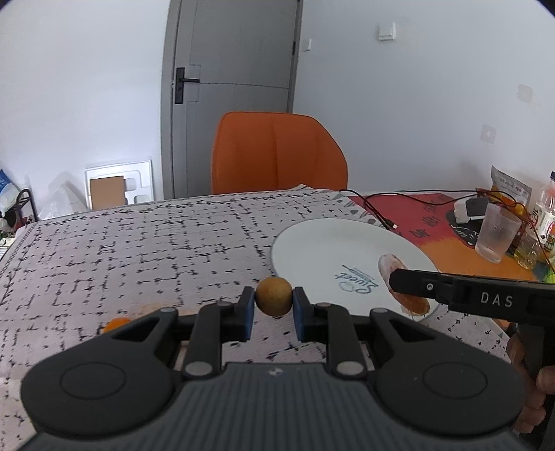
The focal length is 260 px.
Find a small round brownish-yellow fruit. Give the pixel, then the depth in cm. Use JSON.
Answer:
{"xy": [273, 296], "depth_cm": 13.4}

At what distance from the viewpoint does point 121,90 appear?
117.1 cm

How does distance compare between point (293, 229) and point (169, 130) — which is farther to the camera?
point (169, 130)

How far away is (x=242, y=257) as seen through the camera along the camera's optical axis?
1.059ft

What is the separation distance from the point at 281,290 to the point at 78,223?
0.420 meters

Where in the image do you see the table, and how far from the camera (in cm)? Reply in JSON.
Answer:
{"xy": [139, 243], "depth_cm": 32.7}

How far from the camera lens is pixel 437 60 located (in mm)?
644

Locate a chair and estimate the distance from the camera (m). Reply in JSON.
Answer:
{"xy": [278, 153], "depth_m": 0.809}

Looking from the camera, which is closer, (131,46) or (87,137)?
(131,46)

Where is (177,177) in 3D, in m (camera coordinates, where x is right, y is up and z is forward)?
(-0.642, 0.354, 1.579)

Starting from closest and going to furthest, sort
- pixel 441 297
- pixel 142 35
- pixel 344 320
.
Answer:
pixel 344 320 < pixel 441 297 < pixel 142 35

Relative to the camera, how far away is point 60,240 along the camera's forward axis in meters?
0.307

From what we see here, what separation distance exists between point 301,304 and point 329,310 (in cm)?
1.8

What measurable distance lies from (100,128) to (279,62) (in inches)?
48.44

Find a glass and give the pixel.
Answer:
[498,232]

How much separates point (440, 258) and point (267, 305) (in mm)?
377

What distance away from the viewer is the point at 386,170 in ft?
3.365

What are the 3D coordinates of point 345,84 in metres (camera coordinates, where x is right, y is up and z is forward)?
(0.362, 0.764, 1.142)

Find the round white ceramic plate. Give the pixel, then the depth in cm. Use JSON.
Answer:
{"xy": [323, 246], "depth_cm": 34.2}

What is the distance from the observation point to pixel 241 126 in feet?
2.333

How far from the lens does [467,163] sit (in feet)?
2.160

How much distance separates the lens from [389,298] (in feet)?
0.895
